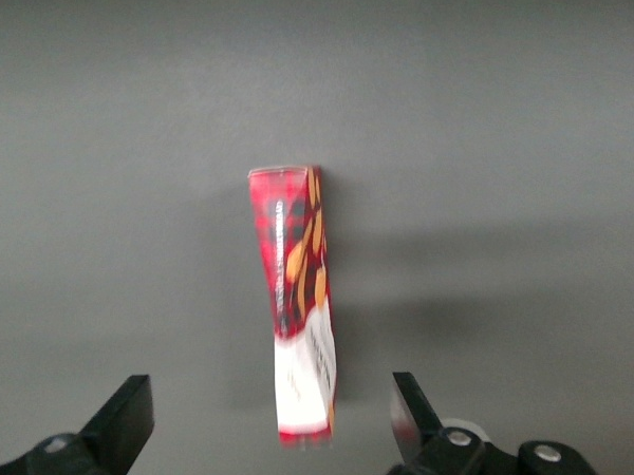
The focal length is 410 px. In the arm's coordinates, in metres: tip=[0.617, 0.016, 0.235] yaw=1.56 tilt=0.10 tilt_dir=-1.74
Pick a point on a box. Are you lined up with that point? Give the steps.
Box: at (300, 303)
Where the gripper would land: (297, 296)
Error right in the picture: about 0.002 m
Error up in the picture: about -0.008 m
Picture right, in the arm's axes = (cos(yaw), sin(yaw)) = (cos(1.56), sin(1.56)) = (0.011, 1.000)
Picture up, in the arm's axes = (-sin(yaw), cos(yaw)) = (-1.000, 0.011)
Move = error right * picture right + error up * picture up = 0.002 * (0.011, 1.000) + (-0.008) * (-1.000, 0.011) = (0.008, 0.002) m
Target = tip + move = (0.617, 0.016) + (0.008, 0.002) = (0.625, 0.018) m
Distance to move = sqrt(0.008^2 + 0.002^2) = 0.008 m
Lined up (within 0.02 m)? 0.008 < 0.02, so yes
